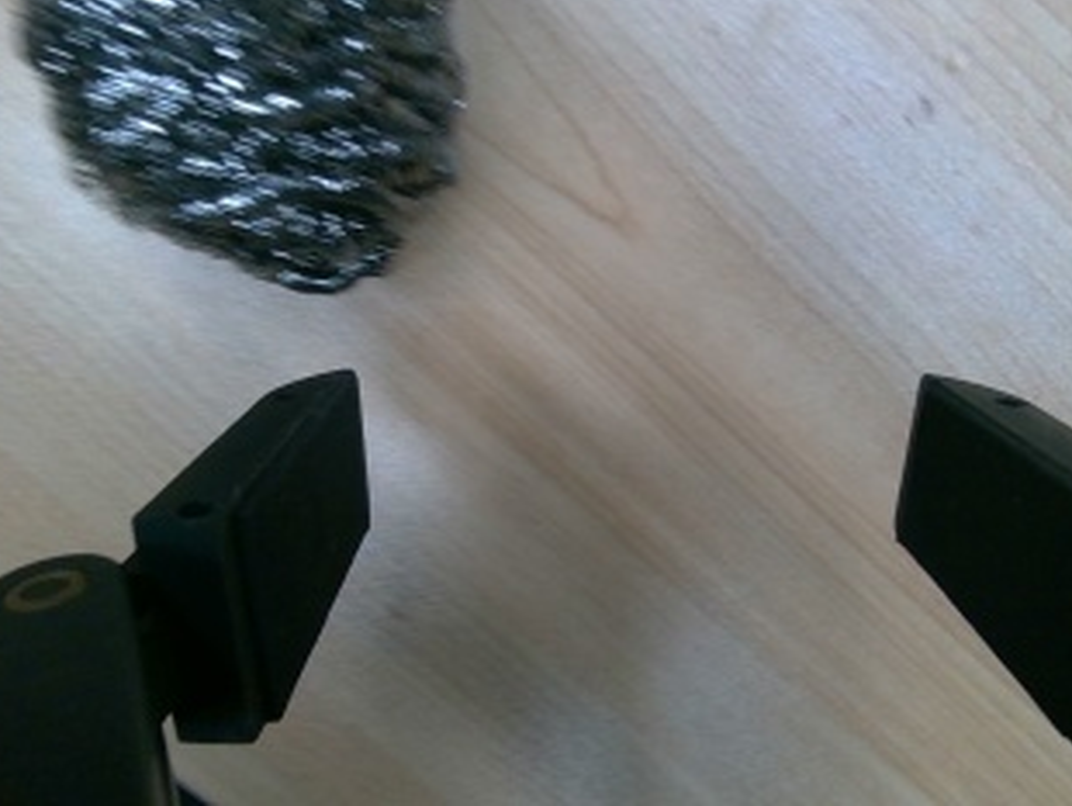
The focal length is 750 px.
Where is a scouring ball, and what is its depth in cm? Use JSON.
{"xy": [257, 91], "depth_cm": 8.2}
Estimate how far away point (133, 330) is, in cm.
12.8
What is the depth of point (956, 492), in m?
0.087
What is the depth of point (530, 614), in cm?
13.8
